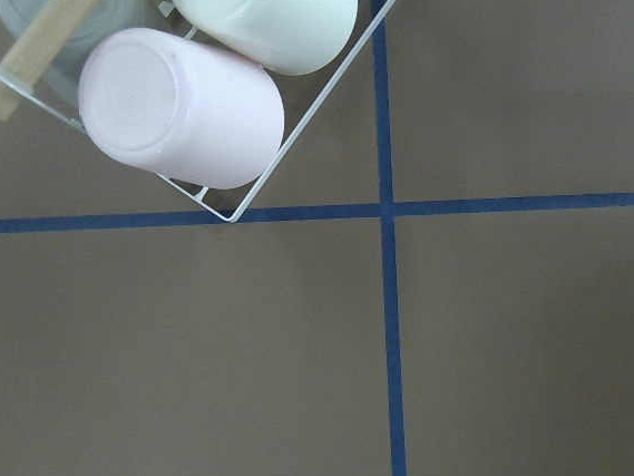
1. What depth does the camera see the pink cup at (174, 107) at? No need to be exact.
Approximately 21 cm
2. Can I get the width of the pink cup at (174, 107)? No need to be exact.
Approximately 6 cm
